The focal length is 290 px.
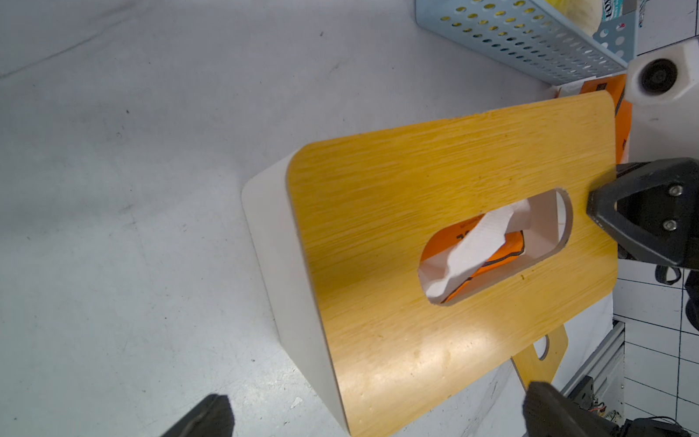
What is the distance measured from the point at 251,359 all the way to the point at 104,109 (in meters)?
0.156

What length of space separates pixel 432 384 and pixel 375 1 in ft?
0.852

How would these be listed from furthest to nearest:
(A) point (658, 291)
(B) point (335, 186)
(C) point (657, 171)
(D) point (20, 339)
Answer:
(A) point (658, 291) > (C) point (657, 171) > (D) point (20, 339) > (B) point (335, 186)

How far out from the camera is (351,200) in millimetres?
113

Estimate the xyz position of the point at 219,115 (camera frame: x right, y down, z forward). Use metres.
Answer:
(-0.077, -0.057, 0.184)

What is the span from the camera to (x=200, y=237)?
179mm

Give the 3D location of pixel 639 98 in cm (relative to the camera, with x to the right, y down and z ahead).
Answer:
(19.0, -7.4, 19.0)

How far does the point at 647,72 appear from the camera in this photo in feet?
0.620

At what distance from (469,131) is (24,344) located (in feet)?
0.743

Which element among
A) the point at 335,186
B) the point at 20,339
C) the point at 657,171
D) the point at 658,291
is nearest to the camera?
the point at 335,186

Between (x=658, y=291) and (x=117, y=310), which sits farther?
(x=658, y=291)

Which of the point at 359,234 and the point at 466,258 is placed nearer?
the point at 359,234

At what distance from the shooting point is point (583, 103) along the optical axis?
16.8 cm

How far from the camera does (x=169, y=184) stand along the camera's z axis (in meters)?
0.171

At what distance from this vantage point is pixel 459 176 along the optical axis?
0.134 metres

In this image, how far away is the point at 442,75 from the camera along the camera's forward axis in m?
0.286

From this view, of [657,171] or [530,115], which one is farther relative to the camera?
[657,171]

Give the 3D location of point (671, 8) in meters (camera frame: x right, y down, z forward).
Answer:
(0.557, -0.342, 0.509)

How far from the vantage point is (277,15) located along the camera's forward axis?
0.202 m

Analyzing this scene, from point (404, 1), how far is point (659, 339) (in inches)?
31.56

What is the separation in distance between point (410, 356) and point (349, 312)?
0.124 feet

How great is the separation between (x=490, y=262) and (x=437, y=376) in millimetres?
73

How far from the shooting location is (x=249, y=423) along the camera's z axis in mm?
195
